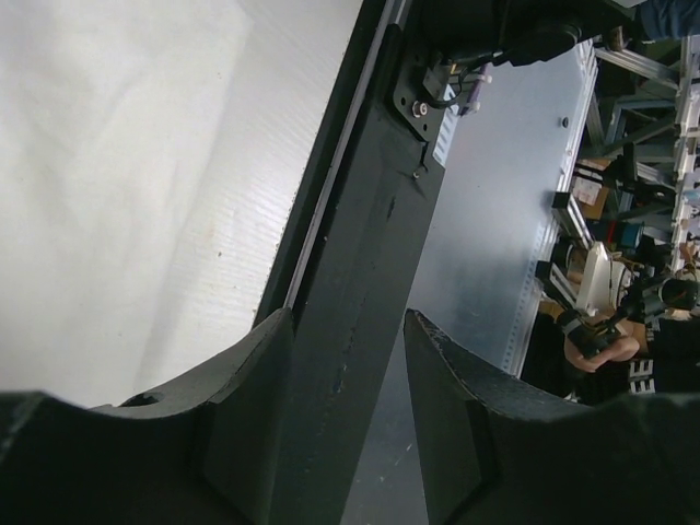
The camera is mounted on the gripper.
In this photo, of the spot at pixel (290, 494) and the spot at pixel (667, 163), the more distant one is the spot at pixel (667, 163).
The direct distance between the spot at pixel (290, 494) and the spot at pixel (67, 391) works out to 19cm.
The real-world distance between the spot at pixel (13, 163) and the spot at pixel (667, 163) is approximately 426cm.
By my estimate, the spot at pixel (67, 391) is 19cm from the camera.
Seen from the camera, the spot at pixel (13, 163) lies at a depth of 17cm.
